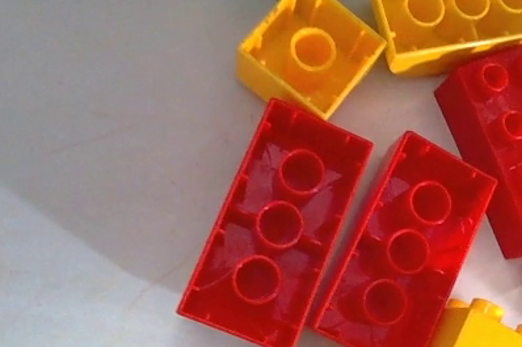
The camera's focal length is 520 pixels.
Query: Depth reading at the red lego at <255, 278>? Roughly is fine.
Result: Approximately 14 centimetres.
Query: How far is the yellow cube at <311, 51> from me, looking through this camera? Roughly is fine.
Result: It's 15 centimetres away.
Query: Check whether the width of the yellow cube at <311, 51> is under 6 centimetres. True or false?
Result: true
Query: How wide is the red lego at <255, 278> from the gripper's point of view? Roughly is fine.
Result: Best guess: 3 centimetres.
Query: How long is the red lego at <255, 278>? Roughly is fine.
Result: My estimate is 6 centimetres.
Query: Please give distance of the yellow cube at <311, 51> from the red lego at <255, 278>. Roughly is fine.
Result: I'd say 7 centimetres.
